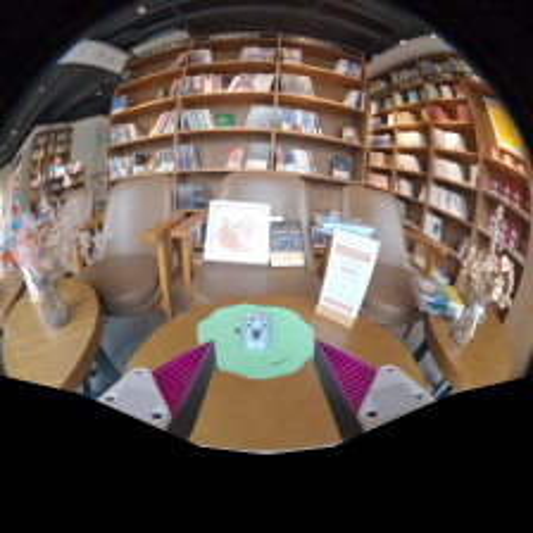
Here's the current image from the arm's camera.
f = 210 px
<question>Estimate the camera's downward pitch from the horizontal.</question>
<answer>27 degrees</answer>
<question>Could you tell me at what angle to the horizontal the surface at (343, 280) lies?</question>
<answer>89 degrees</answer>
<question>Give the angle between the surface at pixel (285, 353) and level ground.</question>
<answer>1 degree</answer>
